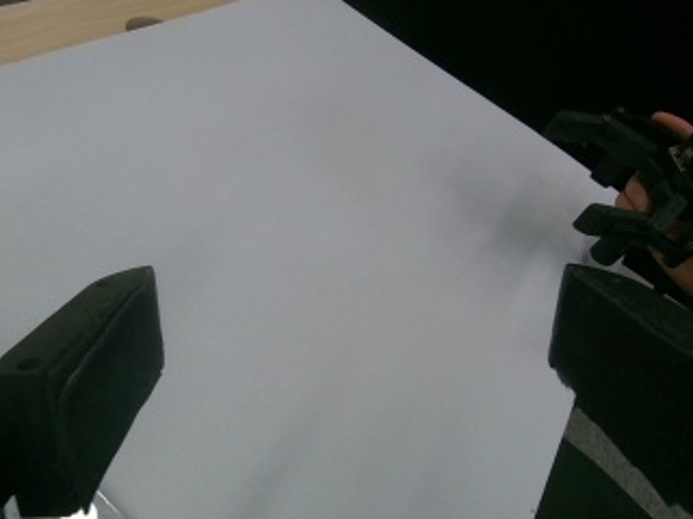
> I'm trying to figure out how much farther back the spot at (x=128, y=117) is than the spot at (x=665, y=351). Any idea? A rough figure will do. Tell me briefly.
It's 29 cm farther away.
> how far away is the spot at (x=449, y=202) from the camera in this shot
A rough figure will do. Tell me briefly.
Its depth is about 45 cm.
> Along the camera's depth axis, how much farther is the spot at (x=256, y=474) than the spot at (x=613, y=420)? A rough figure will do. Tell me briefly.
Estimated 17 cm.
